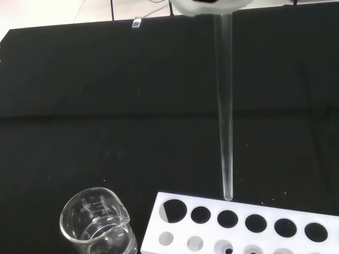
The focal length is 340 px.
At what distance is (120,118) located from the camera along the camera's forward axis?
0.621 m

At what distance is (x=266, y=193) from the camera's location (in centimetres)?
47.6

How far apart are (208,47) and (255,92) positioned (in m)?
0.171

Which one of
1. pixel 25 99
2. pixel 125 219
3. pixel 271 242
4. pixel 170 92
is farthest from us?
pixel 25 99

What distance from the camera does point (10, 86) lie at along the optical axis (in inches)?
28.96

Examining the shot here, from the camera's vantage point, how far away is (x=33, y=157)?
0.583 m

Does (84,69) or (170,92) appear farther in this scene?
(84,69)

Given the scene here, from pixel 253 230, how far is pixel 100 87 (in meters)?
0.436

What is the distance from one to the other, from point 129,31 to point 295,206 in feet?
1.830

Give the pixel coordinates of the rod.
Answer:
(223, 106)

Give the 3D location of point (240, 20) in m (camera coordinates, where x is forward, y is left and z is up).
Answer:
(0.786, -0.160, 0.241)

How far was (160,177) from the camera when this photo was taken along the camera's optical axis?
1.704 feet

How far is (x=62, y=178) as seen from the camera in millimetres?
544

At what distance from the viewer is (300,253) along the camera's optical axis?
328 mm

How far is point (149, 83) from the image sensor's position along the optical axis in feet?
2.221

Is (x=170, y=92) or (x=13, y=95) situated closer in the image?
(x=170, y=92)

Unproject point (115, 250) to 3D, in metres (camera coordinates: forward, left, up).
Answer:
(0.390, 0.061, -0.140)

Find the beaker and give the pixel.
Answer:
(98, 230)

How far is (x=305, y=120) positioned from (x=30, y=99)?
20.33 inches
